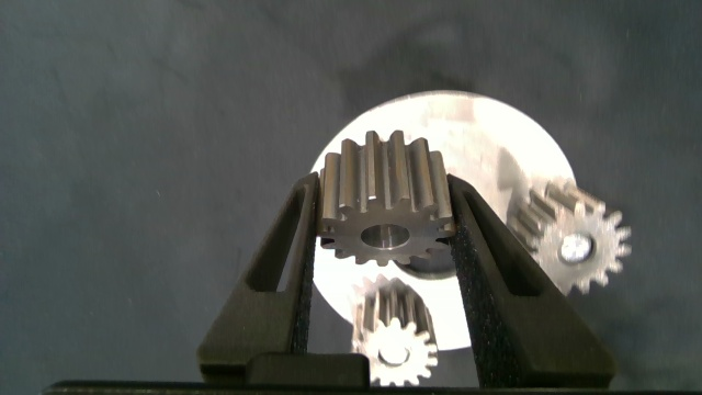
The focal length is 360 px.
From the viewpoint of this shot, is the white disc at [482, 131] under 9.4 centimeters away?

no

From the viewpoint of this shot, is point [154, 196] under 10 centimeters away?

no

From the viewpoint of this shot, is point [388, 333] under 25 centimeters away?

yes

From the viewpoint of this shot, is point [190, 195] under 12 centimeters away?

no

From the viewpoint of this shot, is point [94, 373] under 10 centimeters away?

no

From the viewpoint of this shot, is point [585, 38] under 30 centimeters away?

yes

